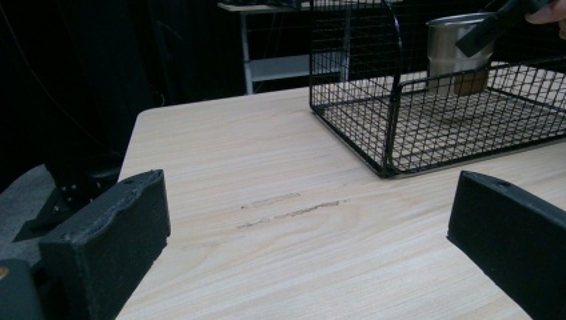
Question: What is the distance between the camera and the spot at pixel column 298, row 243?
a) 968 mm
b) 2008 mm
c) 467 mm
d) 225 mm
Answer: d

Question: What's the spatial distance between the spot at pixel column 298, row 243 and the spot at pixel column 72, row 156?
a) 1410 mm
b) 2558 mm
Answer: a

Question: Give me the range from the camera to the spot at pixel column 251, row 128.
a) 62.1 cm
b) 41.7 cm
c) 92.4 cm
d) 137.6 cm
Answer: b

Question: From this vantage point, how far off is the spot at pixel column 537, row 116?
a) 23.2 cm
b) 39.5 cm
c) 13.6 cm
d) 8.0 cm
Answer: b

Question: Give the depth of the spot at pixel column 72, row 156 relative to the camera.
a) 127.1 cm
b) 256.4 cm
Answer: a

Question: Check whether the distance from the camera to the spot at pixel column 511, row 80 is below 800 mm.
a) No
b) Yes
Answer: b

